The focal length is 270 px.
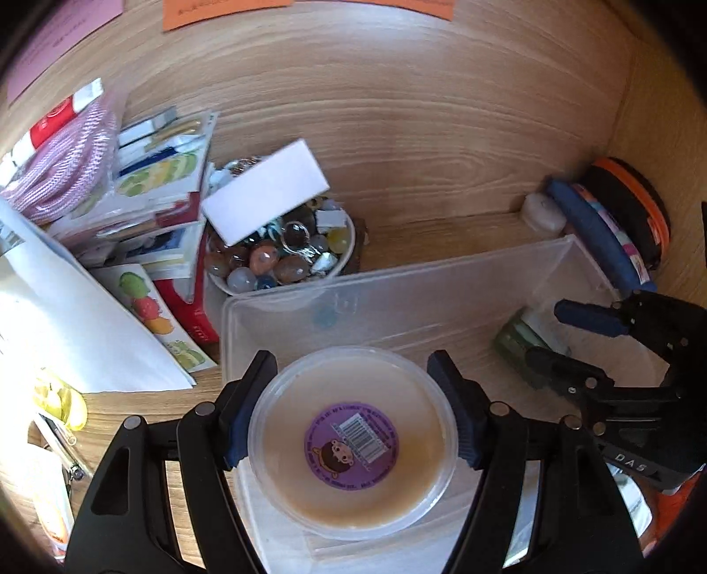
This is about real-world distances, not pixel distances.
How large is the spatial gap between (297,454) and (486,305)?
6.81 inches

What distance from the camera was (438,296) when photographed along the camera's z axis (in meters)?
0.163

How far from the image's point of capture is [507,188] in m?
0.262

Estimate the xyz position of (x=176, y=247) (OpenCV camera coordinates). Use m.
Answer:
(-0.085, -0.023, 0.109)

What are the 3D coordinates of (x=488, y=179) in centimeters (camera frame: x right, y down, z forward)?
(14.6, -12.4, 24.6)

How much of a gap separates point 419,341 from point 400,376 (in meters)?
0.110

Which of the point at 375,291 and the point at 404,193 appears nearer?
the point at 375,291

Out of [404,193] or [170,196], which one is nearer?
[170,196]

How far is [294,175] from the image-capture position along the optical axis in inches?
5.14

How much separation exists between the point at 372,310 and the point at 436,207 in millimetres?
163

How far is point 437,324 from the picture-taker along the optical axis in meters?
0.196

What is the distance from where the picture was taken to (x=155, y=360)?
134 millimetres

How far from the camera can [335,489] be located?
0.070m

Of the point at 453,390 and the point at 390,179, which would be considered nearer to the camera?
the point at 453,390

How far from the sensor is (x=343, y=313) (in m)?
0.156

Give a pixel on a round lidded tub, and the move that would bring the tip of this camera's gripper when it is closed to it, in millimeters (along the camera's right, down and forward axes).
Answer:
(352, 442), offset (0, 14, -52)

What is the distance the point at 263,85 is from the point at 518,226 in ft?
1.003

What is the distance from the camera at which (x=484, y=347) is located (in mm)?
190
